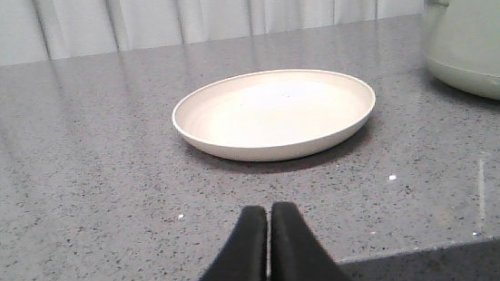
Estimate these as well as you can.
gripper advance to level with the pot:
29.4 centimetres
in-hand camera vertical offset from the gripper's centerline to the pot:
up by 1.9 centimetres
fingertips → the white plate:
33.0 centimetres
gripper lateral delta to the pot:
right by 20.6 centimetres
